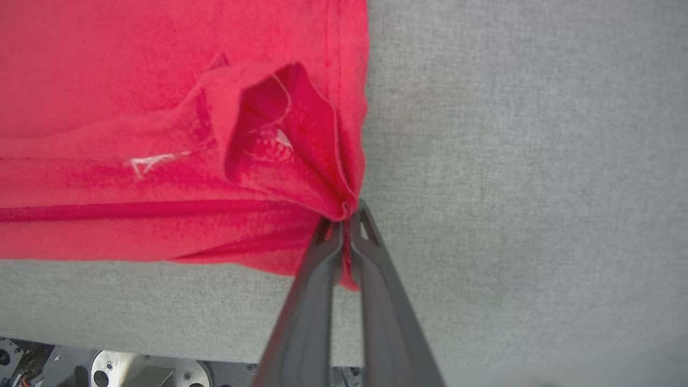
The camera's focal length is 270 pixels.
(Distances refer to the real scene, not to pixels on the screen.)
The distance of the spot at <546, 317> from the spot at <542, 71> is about 14.2 cm.
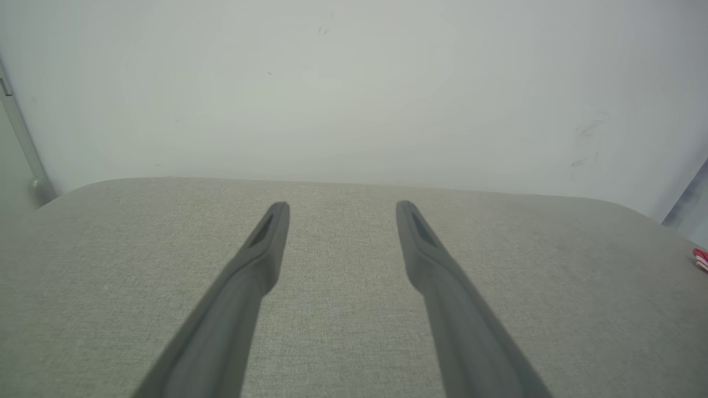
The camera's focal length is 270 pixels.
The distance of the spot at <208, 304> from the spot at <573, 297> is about 36.5 cm.
